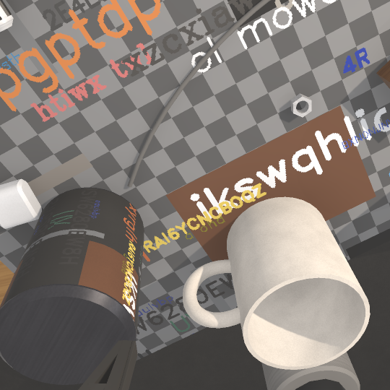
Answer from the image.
Along the tool axis, the charger at <12, 204> sits beyond the tool tip by 18.3 centimeters.
Compared with the fingertips, the nut at <305, 109> sits off to the side by 3.1 centimeters to the right.
Along the gripper's pointing direction, the mug at <295, 309> lies ahead of the fingertips by 18.9 centimeters.
The can at <73, 288> lies to the gripper's left.
The forward offset of the nut at <305, 109> from the gripper's fingertips along the gripper's pointing direction is 22.4 centimeters.
